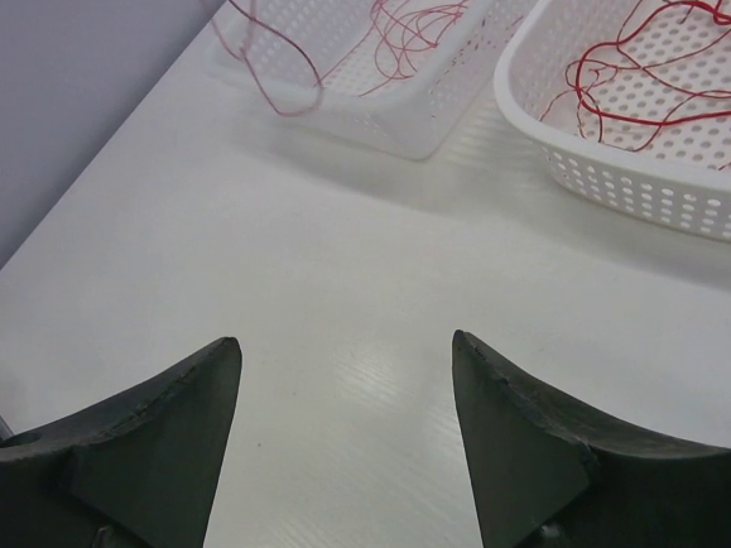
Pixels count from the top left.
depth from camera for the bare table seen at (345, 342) Depth: 38.0 cm.
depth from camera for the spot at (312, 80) Depth: 55.3 cm.
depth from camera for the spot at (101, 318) Depth: 50.9 cm.
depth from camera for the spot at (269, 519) Depth: 33.4 cm.
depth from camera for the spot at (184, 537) Depth: 10.0 cm.
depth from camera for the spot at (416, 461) Depth: 31.5 cm.
